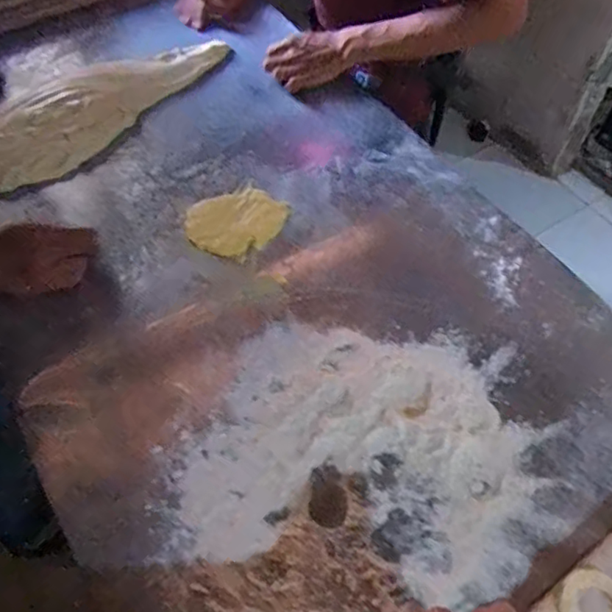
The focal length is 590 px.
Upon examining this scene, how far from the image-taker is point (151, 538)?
557mm

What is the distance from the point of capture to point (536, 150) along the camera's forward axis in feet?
6.610

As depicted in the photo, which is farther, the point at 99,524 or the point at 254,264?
the point at 254,264

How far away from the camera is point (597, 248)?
6.159 feet

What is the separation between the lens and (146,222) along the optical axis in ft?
2.504

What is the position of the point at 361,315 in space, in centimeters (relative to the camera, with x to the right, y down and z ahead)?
(6.6, 1.2, 69.6)

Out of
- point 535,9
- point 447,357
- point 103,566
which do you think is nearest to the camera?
point 103,566

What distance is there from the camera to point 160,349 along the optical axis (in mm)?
658

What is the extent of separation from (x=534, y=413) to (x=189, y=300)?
406 mm

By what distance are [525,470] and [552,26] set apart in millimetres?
1663

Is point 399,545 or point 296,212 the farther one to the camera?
point 296,212

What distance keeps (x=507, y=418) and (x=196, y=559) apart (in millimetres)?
346

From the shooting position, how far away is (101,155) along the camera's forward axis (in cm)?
84.0

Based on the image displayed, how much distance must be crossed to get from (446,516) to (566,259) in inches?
59.66

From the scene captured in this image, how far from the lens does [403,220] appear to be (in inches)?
30.46

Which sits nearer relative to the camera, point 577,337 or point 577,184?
point 577,337

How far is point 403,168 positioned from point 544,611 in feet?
1.802

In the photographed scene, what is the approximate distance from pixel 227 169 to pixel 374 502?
48.0 centimetres

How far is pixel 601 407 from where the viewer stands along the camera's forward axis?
0.626 m

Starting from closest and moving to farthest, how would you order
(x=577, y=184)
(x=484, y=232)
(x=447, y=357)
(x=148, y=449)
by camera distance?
(x=148, y=449), (x=447, y=357), (x=484, y=232), (x=577, y=184)

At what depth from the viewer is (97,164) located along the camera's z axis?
836 millimetres

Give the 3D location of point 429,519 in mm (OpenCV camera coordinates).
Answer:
(120, 207, 570)

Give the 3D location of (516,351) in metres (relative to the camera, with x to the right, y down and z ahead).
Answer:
(0.239, 0.051, 0.670)
